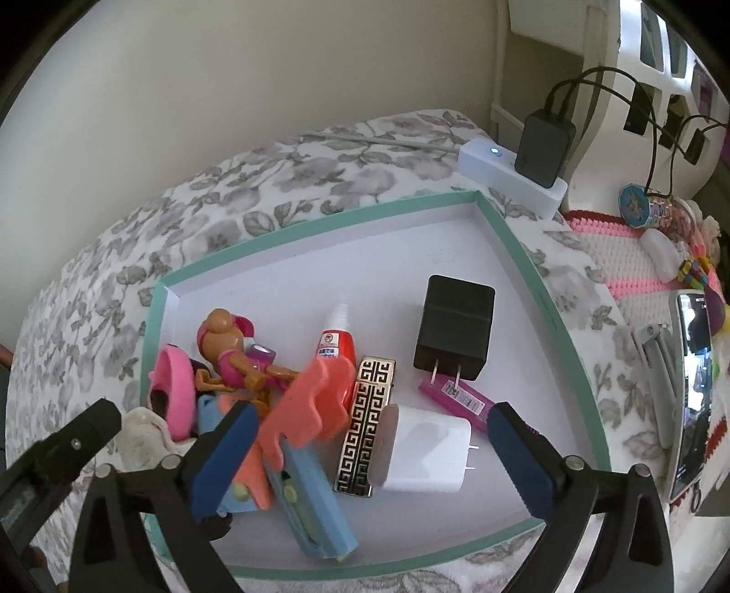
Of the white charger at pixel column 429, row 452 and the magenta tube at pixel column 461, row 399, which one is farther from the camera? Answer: I think the magenta tube.
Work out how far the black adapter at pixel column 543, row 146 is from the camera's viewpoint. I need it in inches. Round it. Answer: Depth: 7 in.
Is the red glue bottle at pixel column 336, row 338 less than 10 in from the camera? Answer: yes
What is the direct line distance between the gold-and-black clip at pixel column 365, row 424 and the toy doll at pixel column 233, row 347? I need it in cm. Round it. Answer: Around 9 cm, point to point.
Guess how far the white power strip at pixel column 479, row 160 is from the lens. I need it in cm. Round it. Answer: I'd say 23 cm.
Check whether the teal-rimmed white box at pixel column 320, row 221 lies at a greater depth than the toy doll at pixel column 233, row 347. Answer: yes
